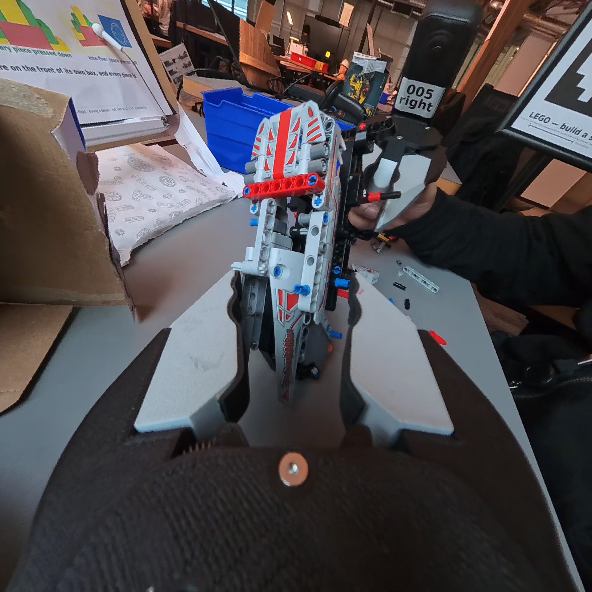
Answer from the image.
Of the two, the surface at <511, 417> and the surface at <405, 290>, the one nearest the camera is the surface at <511, 417>.
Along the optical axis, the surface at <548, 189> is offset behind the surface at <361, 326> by 381 cm.
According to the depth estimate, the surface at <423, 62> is 21 cm from the camera.
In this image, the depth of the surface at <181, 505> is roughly 5 cm.
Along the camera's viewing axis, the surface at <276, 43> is 402 cm out.
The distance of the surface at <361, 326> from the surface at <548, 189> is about 574 cm.
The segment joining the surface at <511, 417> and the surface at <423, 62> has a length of 32 cm.
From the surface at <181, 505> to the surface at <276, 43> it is 574 cm.
